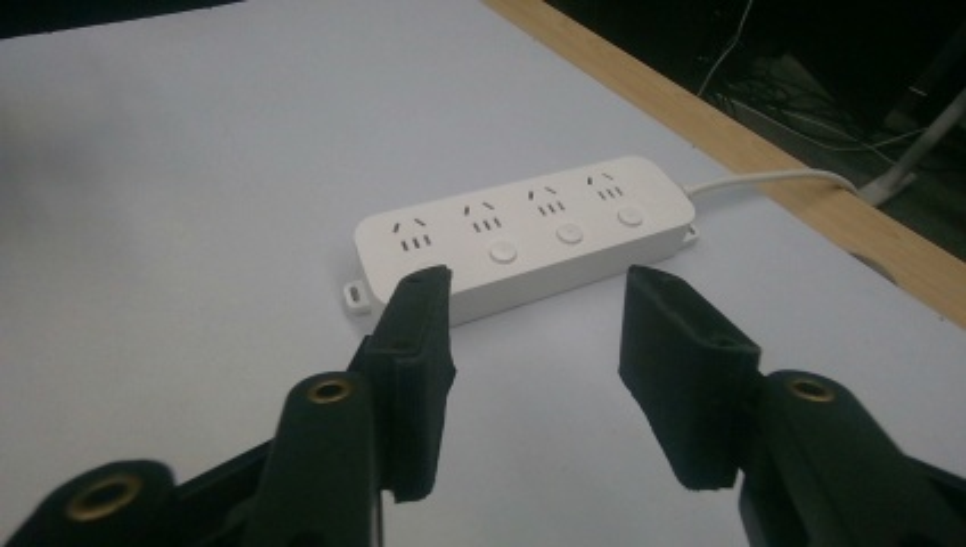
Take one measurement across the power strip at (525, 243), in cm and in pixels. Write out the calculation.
Physical size ≈ 21.0 cm
Edge pixels: (347, 285), (691, 205)
Size in the image = √((691 − 347)² + (285 − 205)²) = 353 px
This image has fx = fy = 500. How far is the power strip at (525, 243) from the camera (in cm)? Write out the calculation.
Distance from the camera = focal length × physical size / size in the image = 500 × 21.0 / 353 = 29.7 cm
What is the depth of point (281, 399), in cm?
23.9
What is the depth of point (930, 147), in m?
1.292
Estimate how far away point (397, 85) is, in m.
0.415
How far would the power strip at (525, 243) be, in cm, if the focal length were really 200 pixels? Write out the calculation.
Distance from the camera = focal length × physical size / size in the image = 200 × 21.0 / 353 = 11.9 cm
